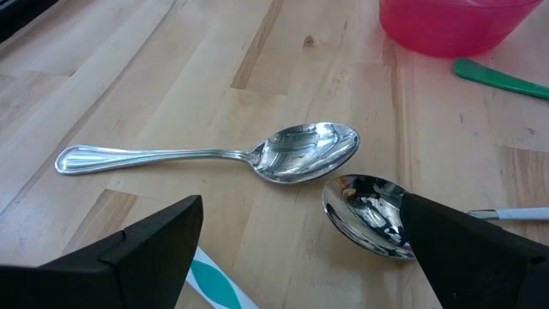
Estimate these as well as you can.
Q1. To center the gripper on the pink bowl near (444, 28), go left or right?
A1. right

Q2. Relative to the hand, does the green handle fall on the left or right?
A2. right

Q3. sideways offset the polished steel spoon near (310, 148) vs gripper
I need it in m.
A3. right by 0.008 metres

Q4. How much distance separates the camera from the polished steel spoon near (310, 148)? I need it in m.
A4. 0.152 metres

Q5. Tell me whether the hand should shift up or down, as the wrist camera sees it, to point at the green handle.
A5. up

Q6. The polished steel spoon near (310, 148): how far above or below the gripper axis, as the wrist camera sees it? I need it in m.
A6. up by 0.008 metres

